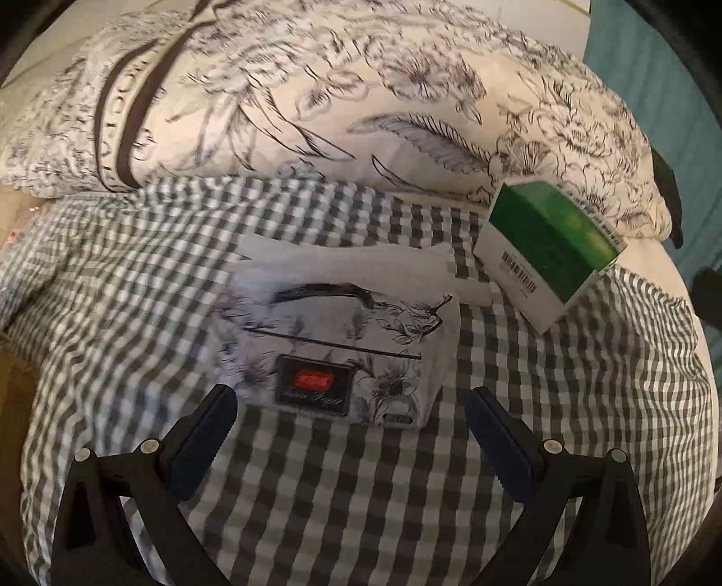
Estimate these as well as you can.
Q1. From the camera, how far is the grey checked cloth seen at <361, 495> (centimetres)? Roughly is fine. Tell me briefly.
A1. The grey checked cloth seen at <361, 495> sits about 11 cm away.

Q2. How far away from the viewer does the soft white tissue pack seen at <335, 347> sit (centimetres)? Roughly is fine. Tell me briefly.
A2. Around 13 cm.

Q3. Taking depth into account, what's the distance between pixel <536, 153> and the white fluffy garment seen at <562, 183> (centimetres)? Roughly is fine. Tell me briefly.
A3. I don't see a white fluffy garment.

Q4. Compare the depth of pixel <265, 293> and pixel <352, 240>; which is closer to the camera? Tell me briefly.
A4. Pixel <265, 293>, I think.

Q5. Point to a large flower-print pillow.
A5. <316, 99>

